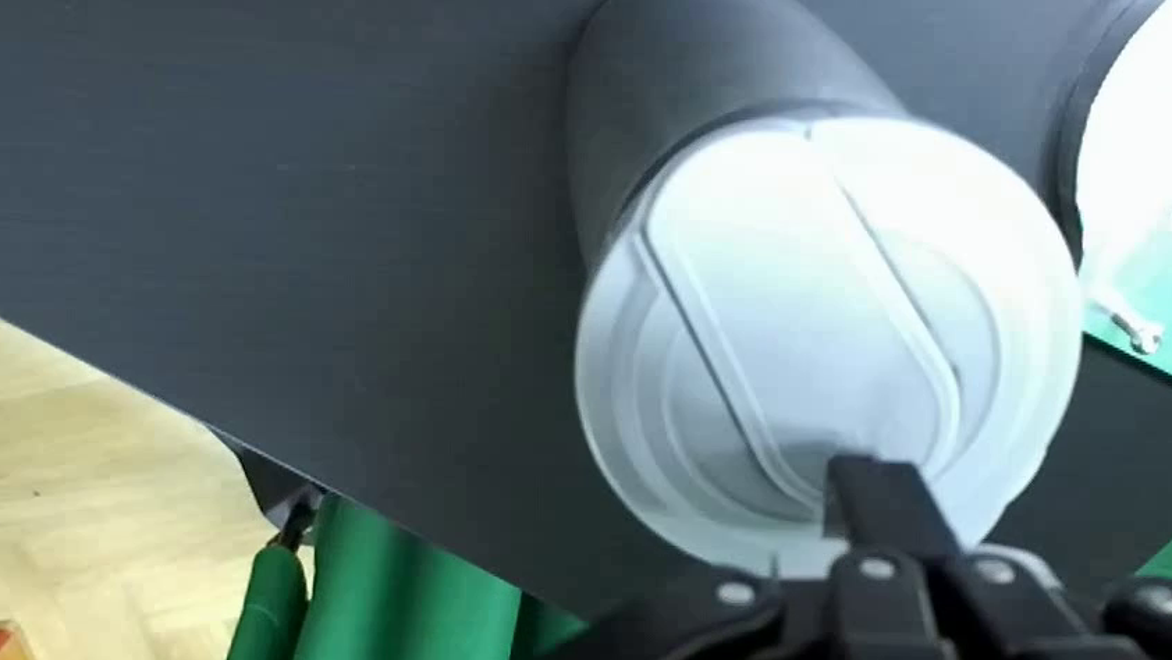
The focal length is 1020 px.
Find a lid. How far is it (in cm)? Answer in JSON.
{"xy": [834, 300], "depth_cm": 16.4}
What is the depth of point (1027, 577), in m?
0.129
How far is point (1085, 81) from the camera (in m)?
0.387
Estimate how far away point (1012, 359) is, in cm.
17.4
